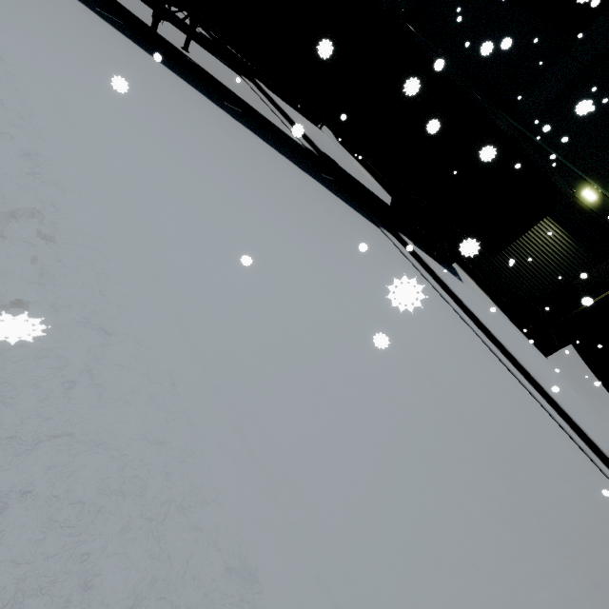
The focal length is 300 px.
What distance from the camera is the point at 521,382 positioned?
8.19m

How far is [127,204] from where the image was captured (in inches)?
148

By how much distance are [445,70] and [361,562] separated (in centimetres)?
984

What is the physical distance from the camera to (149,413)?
232 centimetres

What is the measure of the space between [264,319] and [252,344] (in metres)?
0.49

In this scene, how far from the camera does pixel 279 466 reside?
273cm

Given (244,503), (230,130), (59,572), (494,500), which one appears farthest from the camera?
(230,130)

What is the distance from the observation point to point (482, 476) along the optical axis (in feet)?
14.6

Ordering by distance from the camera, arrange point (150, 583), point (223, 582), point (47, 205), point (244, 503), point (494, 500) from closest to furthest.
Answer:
point (150, 583), point (223, 582), point (244, 503), point (47, 205), point (494, 500)

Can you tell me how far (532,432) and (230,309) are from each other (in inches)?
276

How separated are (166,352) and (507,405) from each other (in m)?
7.14

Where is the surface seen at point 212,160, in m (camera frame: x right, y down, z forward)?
(-1.82, -2.85, 6.02)

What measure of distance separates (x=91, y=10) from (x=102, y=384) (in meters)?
10.2

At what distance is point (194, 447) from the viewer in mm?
2395

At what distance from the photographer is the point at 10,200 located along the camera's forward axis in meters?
2.76

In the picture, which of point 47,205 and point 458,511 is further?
point 458,511

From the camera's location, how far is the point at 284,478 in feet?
8.82

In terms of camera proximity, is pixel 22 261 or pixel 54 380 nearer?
pixel 54 380

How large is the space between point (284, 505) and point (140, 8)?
50.6 feet

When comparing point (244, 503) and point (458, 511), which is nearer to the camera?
point (244, 503)

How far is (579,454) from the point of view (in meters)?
7.38

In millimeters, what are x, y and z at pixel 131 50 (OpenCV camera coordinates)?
(-4176, -6132, 7363)

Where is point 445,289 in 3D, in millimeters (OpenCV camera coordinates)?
(4372, -456, 9422)
